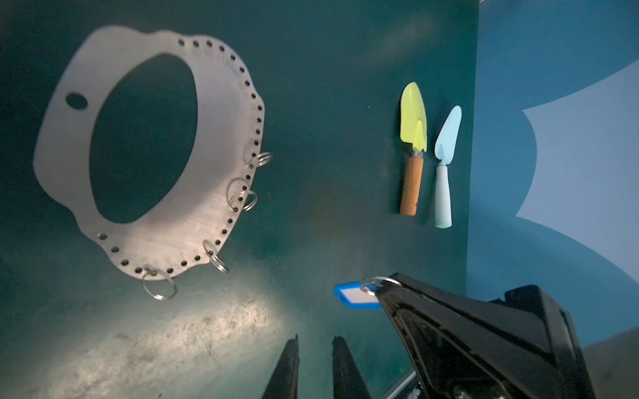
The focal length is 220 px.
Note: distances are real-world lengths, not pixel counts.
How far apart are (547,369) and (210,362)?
0.708ft

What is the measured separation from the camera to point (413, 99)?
0.33 metres

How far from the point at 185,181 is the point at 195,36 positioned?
0.10m

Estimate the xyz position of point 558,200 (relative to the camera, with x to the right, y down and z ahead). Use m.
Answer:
(0.485, -0.039, 0.444)

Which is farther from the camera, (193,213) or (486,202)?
(486,202)

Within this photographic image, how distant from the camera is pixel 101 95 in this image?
5.28 inches

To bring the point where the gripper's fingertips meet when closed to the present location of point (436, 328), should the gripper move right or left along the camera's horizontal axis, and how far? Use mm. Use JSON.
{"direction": "right", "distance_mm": 64}

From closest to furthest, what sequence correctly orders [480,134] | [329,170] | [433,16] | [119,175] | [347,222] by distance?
[119,175]
[329,170]
[347,222]
[433,16]
[480,134]

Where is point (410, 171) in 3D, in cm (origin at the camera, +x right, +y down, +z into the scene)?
(13.8, -6.6, 32.2)

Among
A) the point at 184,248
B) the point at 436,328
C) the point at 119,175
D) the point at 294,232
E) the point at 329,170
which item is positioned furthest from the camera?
the point at 329,170

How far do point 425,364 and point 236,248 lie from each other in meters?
0.15

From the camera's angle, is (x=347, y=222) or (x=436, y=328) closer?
(x=436, y=328)

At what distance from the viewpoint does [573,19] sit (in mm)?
408

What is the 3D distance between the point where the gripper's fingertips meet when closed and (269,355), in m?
0.15

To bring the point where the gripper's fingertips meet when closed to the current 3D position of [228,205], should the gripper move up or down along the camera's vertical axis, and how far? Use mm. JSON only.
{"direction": "up", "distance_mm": 62}

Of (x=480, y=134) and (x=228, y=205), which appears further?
(x=480, y=134)

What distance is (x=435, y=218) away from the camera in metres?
0.39

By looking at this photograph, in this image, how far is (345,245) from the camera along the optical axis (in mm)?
273

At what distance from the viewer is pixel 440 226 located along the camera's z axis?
1.257ft

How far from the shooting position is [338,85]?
0.809 ft

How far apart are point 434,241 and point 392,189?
0.548 feet

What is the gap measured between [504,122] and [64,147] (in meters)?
0.68

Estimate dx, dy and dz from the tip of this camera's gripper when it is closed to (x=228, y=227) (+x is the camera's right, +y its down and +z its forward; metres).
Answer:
(-0.070, -0.045, 0.091)

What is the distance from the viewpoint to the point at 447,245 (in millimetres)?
461

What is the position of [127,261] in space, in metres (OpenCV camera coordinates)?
(-0.124, 0.024, 0.148)

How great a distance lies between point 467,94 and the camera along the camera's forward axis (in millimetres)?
464

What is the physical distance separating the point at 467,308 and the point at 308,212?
0.15 metres
